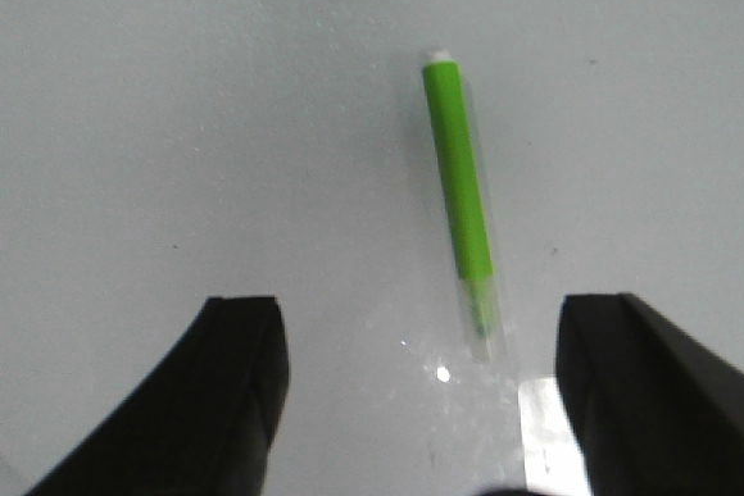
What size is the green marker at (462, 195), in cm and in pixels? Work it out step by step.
Actual span ~ 13.1 cm
Edges: (437, 51), (488, 341)
Span in the image = sqrt((488 - 437)**2 + (341 - 51)**2) = 294 px
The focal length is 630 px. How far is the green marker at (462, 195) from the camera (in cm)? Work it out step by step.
Depth = focal length * actual span / span in the image = 630 * 13.1 / 294 = 28.1 cm
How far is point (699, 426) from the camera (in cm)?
7.8
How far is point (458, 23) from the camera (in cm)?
28.7
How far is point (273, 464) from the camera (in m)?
0.282
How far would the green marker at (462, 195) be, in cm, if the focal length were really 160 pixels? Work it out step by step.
Depth = focal length * actual span / span in the image = 160 * 13.1 / 294 = 7.1 cm
